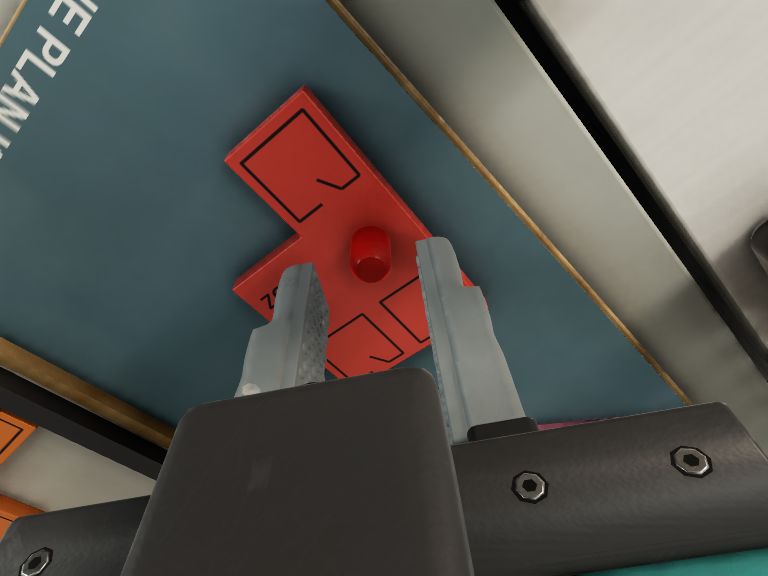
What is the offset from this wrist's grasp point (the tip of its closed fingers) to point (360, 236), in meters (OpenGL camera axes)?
(-0.004, 0.014, -0.012)

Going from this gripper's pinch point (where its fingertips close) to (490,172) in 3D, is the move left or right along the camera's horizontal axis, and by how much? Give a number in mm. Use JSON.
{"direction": "right", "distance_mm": 44}

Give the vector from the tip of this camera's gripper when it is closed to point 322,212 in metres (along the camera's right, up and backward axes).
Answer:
(-0.017, 0.022, -0.013)

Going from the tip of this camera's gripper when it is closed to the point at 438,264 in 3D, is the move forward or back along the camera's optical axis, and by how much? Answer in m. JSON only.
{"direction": "back", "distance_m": 0.022}

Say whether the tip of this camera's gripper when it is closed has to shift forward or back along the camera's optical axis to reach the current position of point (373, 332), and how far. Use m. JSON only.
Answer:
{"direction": "forward", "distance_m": 0.044}

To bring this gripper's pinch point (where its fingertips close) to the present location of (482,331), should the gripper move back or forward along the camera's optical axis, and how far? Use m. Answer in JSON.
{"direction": "back", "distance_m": 0.047}

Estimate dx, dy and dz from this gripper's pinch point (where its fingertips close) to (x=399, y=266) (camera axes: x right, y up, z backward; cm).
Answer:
(1.0, 0.4, -2.7)

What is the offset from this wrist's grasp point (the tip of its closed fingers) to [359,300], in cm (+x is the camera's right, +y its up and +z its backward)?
(-0.5, -0.8, -3.5)

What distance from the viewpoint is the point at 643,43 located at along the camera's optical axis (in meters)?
0.164

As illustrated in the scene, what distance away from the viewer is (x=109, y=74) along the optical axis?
15.2 cm

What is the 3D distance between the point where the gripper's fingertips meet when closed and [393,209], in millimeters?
28

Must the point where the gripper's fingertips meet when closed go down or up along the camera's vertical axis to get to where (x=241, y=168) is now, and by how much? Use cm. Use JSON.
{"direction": "up", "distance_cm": 3.5}

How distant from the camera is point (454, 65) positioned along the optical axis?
166 millimetres

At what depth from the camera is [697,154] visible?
187mm

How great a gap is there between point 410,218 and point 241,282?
0.068 m

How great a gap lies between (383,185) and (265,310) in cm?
6.9

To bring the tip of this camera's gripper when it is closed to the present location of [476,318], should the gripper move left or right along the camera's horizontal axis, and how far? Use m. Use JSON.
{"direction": "right", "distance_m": 0.026}

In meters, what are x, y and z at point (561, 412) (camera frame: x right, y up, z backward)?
(0.088, -0.062, -0.247)

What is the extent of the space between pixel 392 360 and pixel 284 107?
110mm

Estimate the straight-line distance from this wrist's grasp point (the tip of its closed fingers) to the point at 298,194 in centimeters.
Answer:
3.8
